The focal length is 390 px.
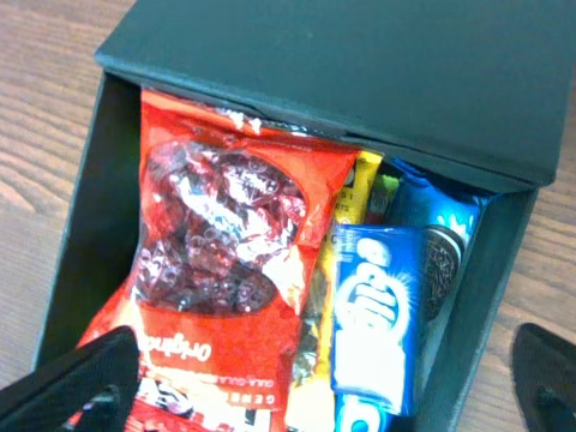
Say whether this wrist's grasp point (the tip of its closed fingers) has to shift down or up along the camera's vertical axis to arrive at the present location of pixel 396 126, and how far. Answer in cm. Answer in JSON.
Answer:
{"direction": "up", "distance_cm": 7.0}

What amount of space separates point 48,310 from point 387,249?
0.547 feet

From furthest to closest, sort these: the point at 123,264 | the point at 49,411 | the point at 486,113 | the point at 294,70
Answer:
the point at 123,264, the point at 294,70, the point at 486,113, the point at 49,411

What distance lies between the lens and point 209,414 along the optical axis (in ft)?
0.564

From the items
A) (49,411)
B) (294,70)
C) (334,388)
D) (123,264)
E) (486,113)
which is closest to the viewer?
(49,411)

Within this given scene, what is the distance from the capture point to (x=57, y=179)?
0.297 meters

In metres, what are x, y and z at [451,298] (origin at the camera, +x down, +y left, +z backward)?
(0.042, -0.083, -0.190)

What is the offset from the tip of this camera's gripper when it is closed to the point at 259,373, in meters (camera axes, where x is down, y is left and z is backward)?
(0.033, 0.020, -0.073)

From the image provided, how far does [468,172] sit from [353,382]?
0.110 metres

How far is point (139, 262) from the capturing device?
0.574ft

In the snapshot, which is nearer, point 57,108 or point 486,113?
point 486,113

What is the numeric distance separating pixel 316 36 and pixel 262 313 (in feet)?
0.410

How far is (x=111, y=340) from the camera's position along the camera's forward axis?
8.7 centimetres

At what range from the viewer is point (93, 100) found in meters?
0.285

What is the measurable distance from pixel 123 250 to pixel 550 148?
216 millimetres

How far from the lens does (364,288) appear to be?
7.02 inches

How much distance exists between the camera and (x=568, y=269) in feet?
0.652

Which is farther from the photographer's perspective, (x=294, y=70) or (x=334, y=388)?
(x=334, y=388)

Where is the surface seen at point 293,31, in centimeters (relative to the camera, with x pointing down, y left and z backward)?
(-8.3, -0.3, -17.6)

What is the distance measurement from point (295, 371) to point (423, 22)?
0.575 ft

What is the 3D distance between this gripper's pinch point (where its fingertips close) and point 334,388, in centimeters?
10.7

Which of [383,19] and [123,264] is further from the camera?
[123,264]

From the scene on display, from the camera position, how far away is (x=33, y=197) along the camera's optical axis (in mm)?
304

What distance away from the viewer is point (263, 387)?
167 mm

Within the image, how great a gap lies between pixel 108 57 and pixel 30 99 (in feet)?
0.522

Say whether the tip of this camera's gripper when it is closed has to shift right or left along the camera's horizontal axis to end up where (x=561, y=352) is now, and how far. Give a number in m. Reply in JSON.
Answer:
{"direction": "right", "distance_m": 0.046}

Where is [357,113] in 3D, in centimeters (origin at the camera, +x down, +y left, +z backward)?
(-4.1, -2.8, -15.5)
